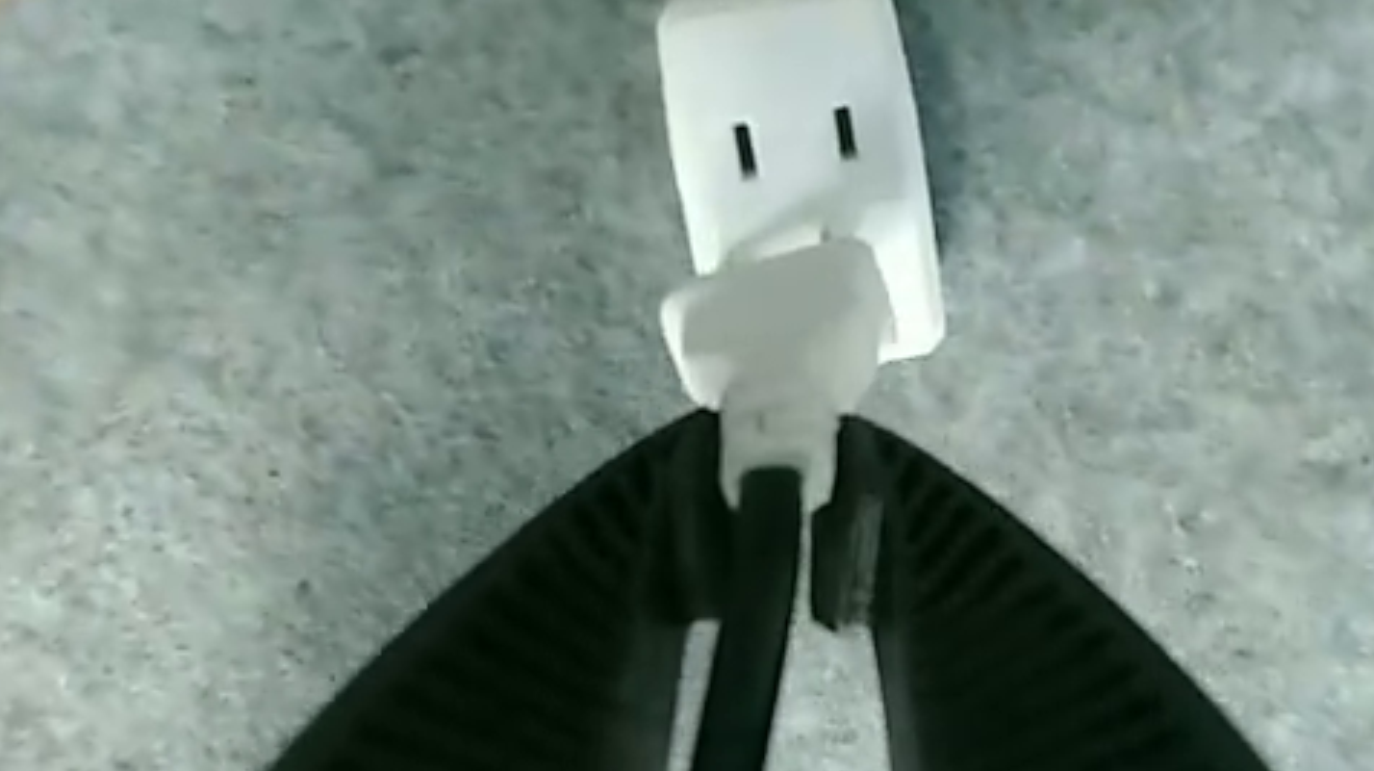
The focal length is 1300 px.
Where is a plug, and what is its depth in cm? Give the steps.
Pixel: (789, 85)
Edge pixels: (674, 158), (917, 122)
Span in the image = sqrt((917 - 674)^2 + (158 - 122)^2) = 246 px
Real span: about 2.8 cm
Distance = focal length * real span / span in the image = 1300 * 2.8 / 246 = 14.8 cm
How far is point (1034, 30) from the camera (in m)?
0.166
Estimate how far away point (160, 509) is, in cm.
18.0
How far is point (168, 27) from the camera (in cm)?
15.9
